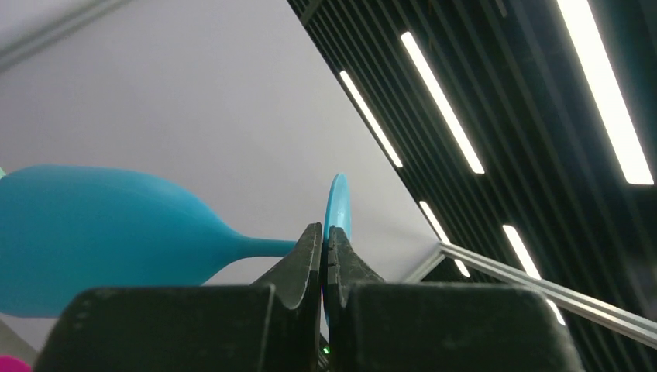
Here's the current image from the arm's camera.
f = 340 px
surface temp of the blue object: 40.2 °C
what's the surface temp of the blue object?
The blue object's surface temp is 40.2 °C.
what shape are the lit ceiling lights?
Long, thin rectangular strips
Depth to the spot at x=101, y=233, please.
roughly 0.14 metres
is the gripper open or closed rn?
The gripper looks closed, with its two jaws together.
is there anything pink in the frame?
Yes, a bit of something pink shows at the lower left.
